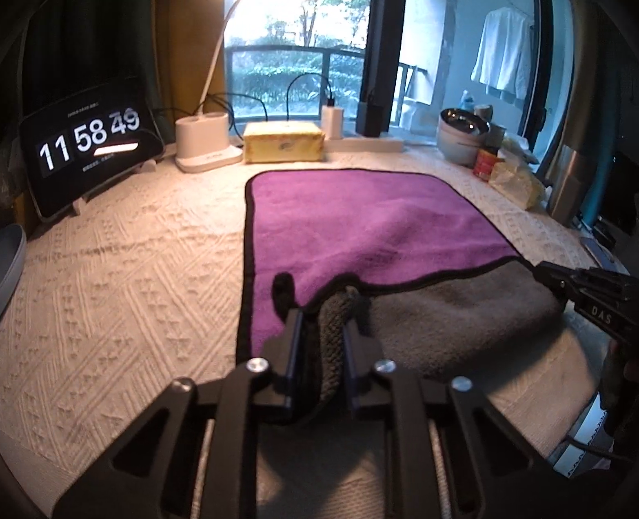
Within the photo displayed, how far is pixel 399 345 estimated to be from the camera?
0.420ft

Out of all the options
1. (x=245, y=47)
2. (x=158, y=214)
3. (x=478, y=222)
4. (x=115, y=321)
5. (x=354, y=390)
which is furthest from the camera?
(x=245, y=47)

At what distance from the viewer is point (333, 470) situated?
0.09 metres

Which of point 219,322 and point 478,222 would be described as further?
point 478,222

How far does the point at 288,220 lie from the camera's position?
229 millimetres

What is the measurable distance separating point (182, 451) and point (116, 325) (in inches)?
5.29

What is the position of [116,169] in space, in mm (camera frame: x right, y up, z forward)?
(-315, 138, 273)

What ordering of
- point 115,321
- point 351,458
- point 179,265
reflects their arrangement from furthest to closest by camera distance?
point 179,265
point 115,321
point 351,458

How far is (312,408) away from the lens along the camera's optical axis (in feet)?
0.31

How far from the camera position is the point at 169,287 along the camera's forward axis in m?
0.16

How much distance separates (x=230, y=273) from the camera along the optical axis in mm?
179

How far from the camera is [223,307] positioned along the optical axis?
15.6 cm

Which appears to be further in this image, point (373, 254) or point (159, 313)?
point (373, 254)

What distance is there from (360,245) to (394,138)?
379 mm

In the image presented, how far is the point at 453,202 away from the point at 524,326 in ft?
0.70

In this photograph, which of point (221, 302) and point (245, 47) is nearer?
point (221, 302)

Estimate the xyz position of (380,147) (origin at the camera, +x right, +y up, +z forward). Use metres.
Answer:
(0.121, 0.221, 0.449)

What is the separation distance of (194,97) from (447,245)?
481mm

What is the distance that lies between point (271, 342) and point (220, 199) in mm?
217

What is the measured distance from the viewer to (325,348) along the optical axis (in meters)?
0.11

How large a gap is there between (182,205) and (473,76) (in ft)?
7.16

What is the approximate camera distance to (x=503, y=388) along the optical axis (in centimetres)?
11.6

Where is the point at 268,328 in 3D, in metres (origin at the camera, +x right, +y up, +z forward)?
(-0.031, -0.041, 0.144)
